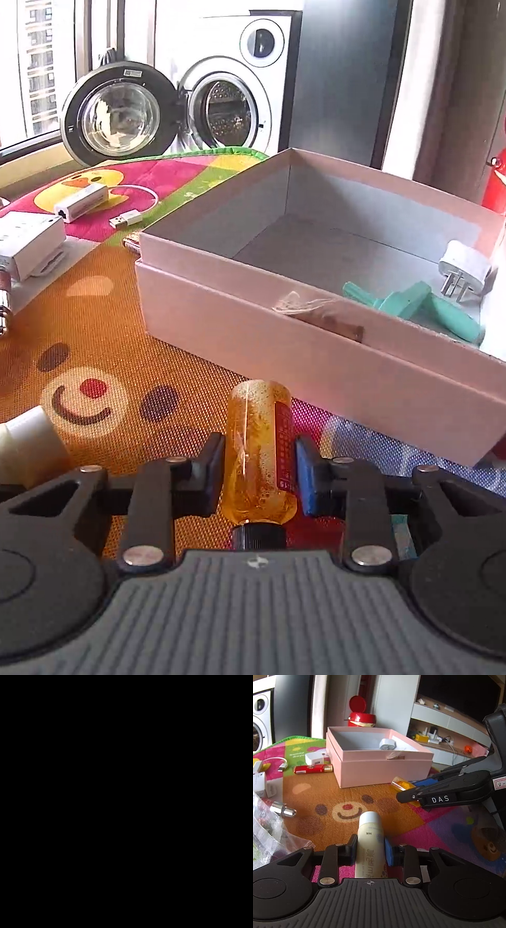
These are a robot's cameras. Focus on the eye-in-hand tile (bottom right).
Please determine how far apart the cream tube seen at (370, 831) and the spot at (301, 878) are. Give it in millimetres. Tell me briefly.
Best guess: 89 mm.

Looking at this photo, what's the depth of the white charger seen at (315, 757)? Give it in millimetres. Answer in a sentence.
That's 283 mm.

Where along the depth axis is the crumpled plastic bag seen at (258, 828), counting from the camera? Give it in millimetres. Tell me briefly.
Roughly 120 mm from the viewpoint.

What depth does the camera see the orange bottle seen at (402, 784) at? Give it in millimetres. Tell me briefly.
251 mm, roughly.

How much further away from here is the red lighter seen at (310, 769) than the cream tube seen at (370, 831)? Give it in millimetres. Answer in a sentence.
The red lighter seen at (310, 769) is 125 mm farther back.

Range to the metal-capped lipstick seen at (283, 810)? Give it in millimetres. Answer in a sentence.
The camera is 161 mm from the metal-capped lipstick seen at (283, 810).

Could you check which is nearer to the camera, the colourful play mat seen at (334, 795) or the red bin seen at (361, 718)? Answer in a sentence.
It's the colourful play mat.

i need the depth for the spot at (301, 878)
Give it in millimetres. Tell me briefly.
Somewhere near 55 mm.

